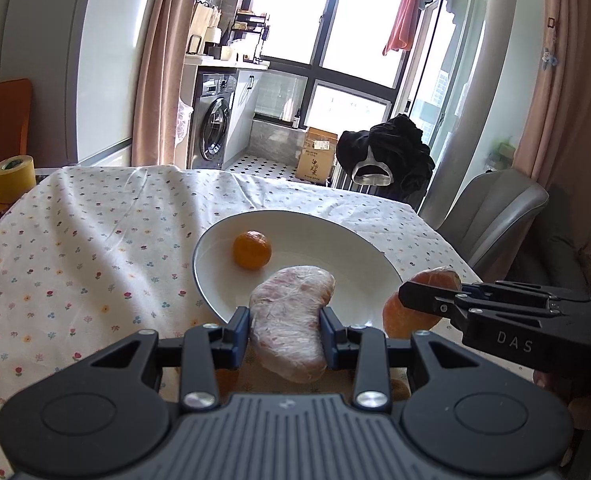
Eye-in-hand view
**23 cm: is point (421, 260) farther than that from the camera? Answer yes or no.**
yes

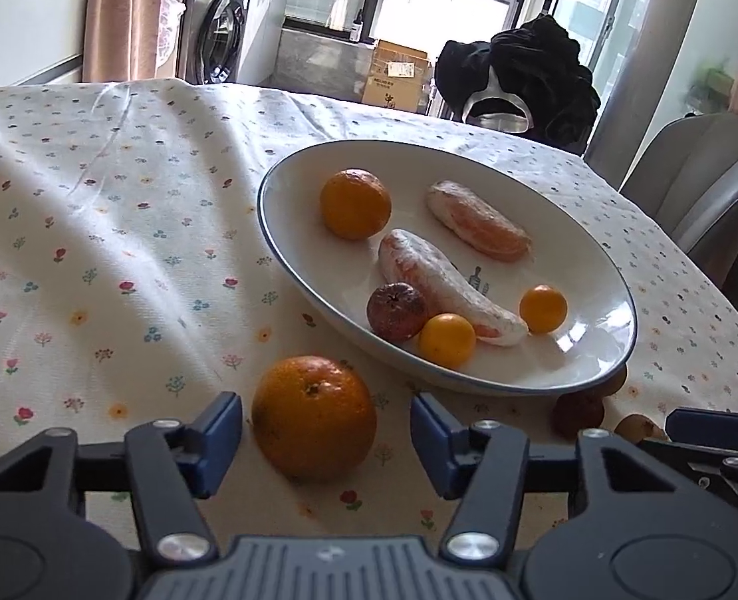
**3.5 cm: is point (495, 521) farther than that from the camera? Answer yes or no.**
yes

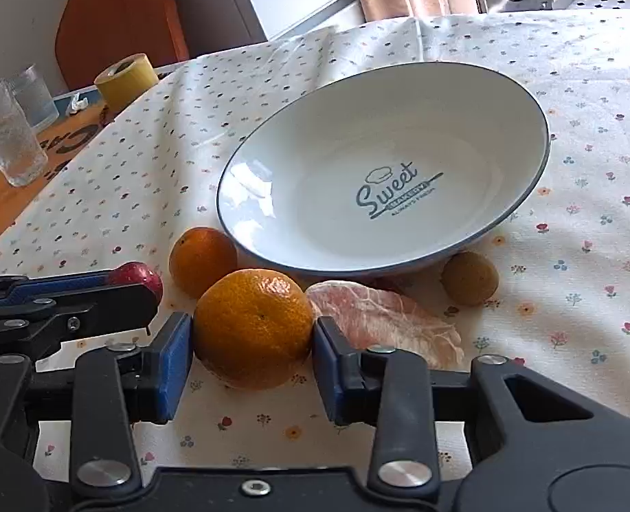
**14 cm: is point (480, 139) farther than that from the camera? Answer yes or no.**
yes

